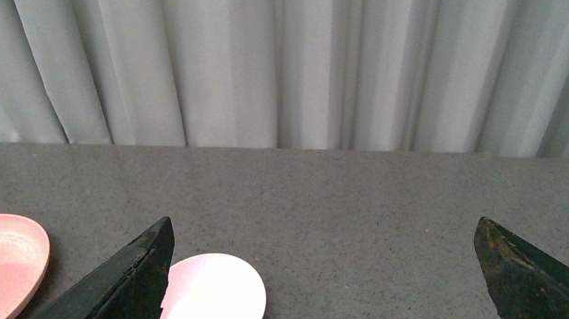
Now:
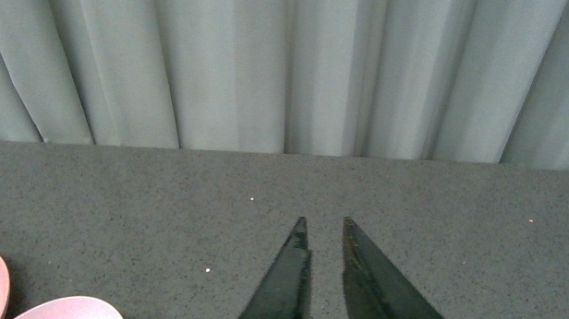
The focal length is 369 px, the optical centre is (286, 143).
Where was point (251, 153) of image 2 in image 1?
[248, 148]
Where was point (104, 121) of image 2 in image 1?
[121, 123]
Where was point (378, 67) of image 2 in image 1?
[356, 70]
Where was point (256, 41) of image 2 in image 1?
[248, 50]
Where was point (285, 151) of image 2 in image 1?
[278, 146]
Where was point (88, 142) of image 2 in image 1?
[107, 142]
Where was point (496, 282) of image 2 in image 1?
[452, 245]
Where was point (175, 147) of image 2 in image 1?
[182, 144]
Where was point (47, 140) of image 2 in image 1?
[72, 141]
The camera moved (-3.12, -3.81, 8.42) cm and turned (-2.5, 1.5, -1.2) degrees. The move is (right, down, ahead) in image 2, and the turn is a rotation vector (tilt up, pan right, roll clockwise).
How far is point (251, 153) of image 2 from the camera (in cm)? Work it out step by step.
Same point in image 1: (248, 148)
Lens distortion: small
Without the rotation = (248, 148) rotated by (2.5, -1.5, 1.2) degrees = (238, 131)
Shift in y = 131 - 153 = -22 px
Pixels from centre = 131 - 143 = -12 px
Depth = (focal length * move down - pixels from centre * move ahead) / shift = (369 * (-3.81) - (-12) * 8.42) / (-22) = (-1405.89 - (-101.04)) / (-22) = -1304.85 / (-22) = 59.3 cm
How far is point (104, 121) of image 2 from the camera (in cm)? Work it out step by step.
Same point in image 1: (121, 123)
Lens distortion: small
Without the rotation = (121, 123) rotated by (2.5, -1.5, 1.2) degrees = (109, 103)
Shift in y = 103 - 121 = -18 px
Pixels from centre = 103 - 143 = -40 px
Depth = (focal length * move down - pixels from centre * move ahead) / shift = (369 * (-3.81) - (-40) * 8.42) / (-18) = (-1405.89 - (-336.8)) / (-18) = -1069.09 / (-18) = 59.4 cm
